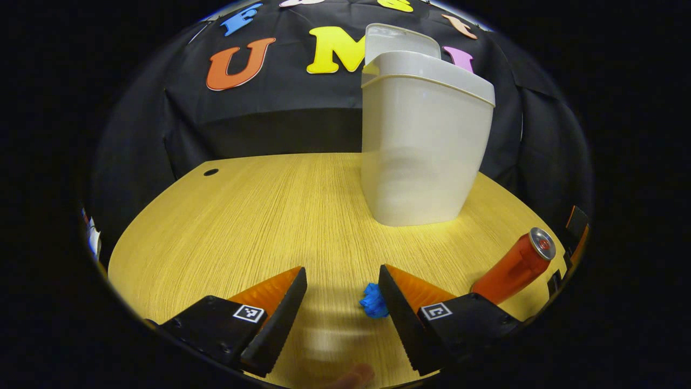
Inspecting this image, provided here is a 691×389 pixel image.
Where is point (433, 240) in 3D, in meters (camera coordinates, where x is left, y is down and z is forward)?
(-0.126, 0.063, 0.212)

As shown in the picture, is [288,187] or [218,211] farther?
[288,187]

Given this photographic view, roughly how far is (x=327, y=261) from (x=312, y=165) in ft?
1.082

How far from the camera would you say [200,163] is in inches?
20.23

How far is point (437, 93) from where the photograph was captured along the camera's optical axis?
131 millimetres

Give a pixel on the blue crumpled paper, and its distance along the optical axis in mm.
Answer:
[372,302], 126 mm

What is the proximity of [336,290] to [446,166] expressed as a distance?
0.208 m

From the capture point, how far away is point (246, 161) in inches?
19.20

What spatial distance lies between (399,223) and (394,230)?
0.016m

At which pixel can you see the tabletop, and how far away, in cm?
[258,215], 25.0 cm

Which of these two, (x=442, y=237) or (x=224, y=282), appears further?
(x=442, y=237)

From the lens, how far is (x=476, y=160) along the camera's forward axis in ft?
0.597

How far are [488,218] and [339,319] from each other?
0.325 meters

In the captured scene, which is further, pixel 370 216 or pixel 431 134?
pixel 370 216

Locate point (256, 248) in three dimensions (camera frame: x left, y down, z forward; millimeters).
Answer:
(109, 69, 190)

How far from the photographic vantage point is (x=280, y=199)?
11.62 inches

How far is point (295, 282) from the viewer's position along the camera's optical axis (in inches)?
4.56

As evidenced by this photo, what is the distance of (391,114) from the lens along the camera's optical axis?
0.159 metres

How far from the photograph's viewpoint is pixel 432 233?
22.5 cm
